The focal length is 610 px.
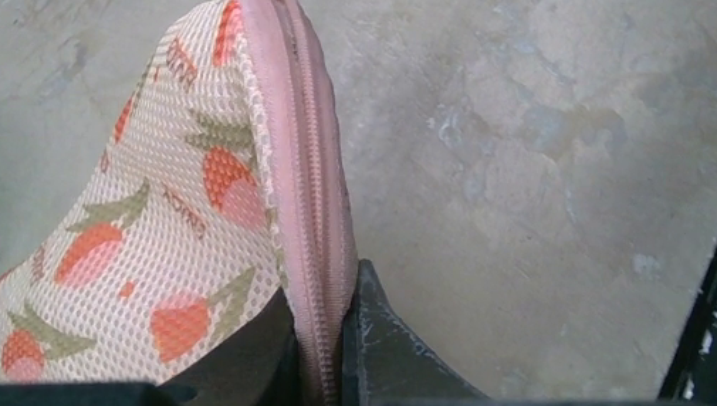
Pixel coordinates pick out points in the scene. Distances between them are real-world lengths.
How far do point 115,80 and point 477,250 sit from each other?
0.747ft

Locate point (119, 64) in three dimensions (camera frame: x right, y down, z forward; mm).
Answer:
(-139, -81, 354)

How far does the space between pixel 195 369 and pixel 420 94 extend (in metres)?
0.238

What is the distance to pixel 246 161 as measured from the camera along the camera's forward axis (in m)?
0.155

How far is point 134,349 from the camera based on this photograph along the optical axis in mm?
181

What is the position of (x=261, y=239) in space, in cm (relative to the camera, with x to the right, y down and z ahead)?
(-2.5, 0.9, 16.3)

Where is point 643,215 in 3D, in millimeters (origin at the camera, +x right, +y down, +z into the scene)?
(126, 5, 266)

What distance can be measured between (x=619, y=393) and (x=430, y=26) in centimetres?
19.5

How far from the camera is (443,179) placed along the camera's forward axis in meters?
0.291

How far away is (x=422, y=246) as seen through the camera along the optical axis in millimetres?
284

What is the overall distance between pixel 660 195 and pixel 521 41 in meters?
0.100

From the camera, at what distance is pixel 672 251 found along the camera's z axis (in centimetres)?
26.0

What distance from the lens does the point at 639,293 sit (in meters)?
0.259

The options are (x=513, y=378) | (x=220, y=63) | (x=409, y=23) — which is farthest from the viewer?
(x=409, y=23)

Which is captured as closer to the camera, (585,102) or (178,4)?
(585,102)

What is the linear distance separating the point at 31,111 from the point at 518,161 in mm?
280

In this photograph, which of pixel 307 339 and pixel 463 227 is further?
pixel 463 227

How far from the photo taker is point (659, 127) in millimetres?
275

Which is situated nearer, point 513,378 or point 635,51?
point 513,378

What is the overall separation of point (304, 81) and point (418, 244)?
169 millimetres

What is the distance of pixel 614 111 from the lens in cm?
28.2

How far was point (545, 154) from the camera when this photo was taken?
28.4 centimetres

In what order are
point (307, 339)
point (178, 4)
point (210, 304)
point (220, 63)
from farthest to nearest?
point (178, 4) > point (210, 304) > point (220, 63) > point (307, 339)
